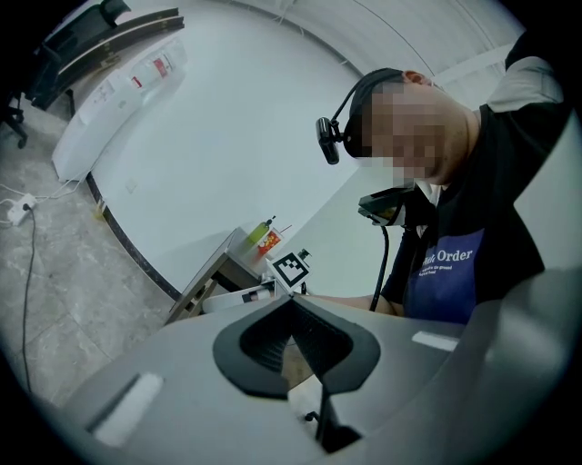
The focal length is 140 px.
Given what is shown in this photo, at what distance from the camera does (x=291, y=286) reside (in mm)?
227

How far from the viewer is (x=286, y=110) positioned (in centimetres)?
82.5

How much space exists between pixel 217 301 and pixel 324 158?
107.6 centimetres

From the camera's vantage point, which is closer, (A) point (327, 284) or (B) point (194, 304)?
(B) point (194, 304)

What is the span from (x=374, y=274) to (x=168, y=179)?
205.8cm

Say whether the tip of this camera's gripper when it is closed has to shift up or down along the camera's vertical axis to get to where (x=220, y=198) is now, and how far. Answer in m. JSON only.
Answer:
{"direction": "up", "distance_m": 0.259}

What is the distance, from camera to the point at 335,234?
3.900 ft

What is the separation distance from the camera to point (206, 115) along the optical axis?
684 millimetres

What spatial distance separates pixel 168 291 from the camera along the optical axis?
0.711 meters

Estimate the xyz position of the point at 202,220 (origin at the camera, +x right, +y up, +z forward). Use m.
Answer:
(-0.553, 0.069, 0.783)

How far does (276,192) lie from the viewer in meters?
0.890

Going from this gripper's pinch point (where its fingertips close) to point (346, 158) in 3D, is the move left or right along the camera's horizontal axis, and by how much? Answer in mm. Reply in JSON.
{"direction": "right", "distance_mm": 450}

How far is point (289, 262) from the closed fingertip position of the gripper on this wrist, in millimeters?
146

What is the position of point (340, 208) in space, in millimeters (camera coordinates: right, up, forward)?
(453, 204, 1177)

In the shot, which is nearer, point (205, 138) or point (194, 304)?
point (194, 304)

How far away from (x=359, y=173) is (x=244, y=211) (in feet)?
3.699

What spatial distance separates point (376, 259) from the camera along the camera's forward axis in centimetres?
137.8

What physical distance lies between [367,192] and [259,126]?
1.136 meters

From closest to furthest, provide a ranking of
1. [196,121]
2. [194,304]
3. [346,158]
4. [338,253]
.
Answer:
[194,304] → [196,121] → [346,158] → [338,253]

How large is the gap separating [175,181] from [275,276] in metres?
0.937

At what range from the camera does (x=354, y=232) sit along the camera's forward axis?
124.7 cm

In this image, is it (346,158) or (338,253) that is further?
(338,253)

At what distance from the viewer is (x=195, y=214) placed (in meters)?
0.767

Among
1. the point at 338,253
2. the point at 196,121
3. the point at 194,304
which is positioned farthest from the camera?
the point at 338,253

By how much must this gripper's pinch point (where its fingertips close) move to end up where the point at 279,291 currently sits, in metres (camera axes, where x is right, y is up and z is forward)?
(-0.025, -0.047, 0.108)

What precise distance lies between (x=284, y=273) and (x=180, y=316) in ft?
1.244

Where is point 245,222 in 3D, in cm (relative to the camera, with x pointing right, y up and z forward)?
(-28.8, 5.3, 85.9)
